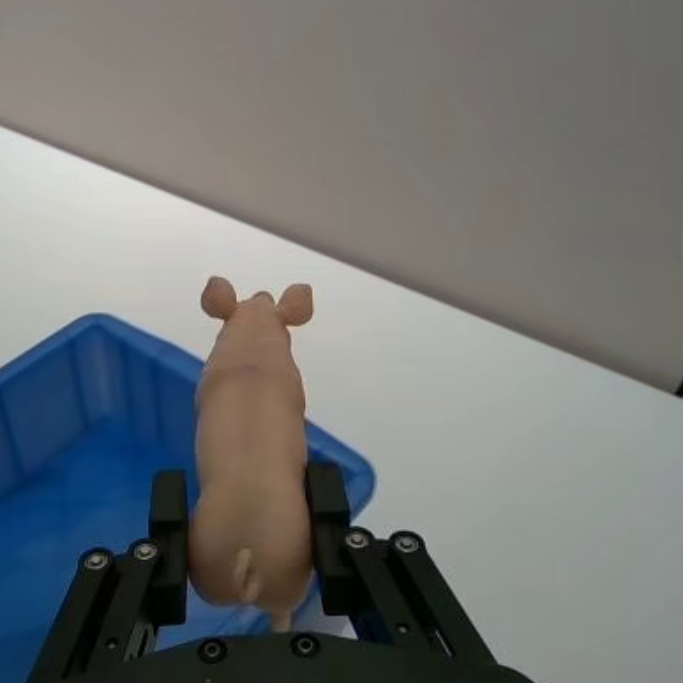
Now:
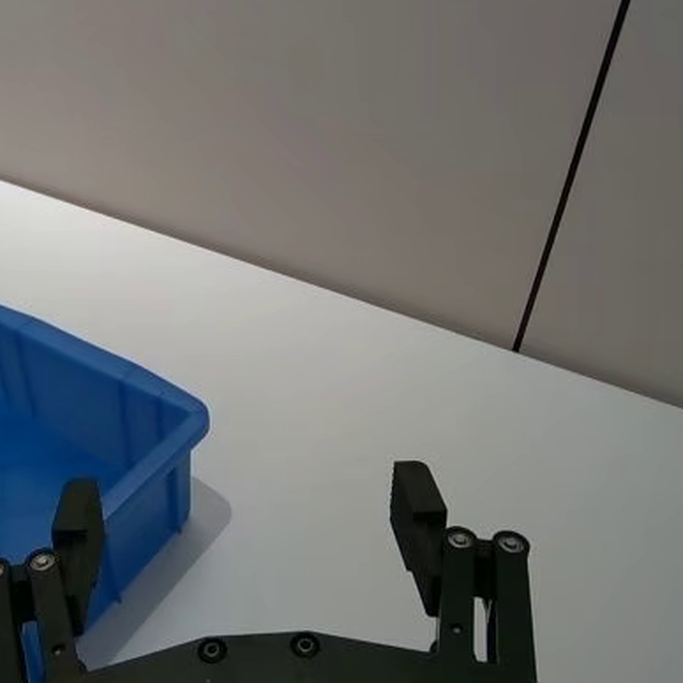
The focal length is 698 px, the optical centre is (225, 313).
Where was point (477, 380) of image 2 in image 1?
[640, 429]
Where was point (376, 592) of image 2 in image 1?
[549, 681]
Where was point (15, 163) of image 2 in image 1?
[121, 151]
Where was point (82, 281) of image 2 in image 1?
[197, 287]
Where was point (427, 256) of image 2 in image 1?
[586, 286]
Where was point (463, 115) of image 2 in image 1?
[655, 135]
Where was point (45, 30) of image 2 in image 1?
[168, 15]
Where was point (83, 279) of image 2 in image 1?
[199, 285]
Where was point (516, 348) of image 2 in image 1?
[679, 393]
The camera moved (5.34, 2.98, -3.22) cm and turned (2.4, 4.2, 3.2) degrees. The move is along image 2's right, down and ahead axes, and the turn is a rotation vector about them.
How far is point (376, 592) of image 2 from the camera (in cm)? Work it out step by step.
In image 1: (549, 681)
Lens distortion: small
Corrected for the turn = (549, 681) rotated by (-2.4, -4.2, -3.2) degrees = (516, 689)
Parallax in x = 516 - 376 = 140 px
Pixels from centre = 516 - 225 = 291 px
Depth = (focal length × move right - pixels from centre × move ahead) / parallax = (698 × 5.34 - 291 × (-3.22)) / 140 = (3727.32 - (-937.02)) / 140 = 4664.34 / 140 = 33.3 cm
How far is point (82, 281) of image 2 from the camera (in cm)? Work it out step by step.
In image 1: (197, 287)
Lens distortion: small
Corrected for the turn = (197, 287) rotated by (-2.4, -4.2, -3.2) degrees = (145, 319)
Parallax in x = 145 - 82 = 63 px
Pixels from centre = 145 - 225 = -80 px
Depth = (focal length × move right - pixels from centre × move ahead) / parallax = (698 × 5.34 - (-80) × (-3.22)) / 63 = (3727.32 - 257.6) / 63 = 3469.72 / 63 = 55.1 cm
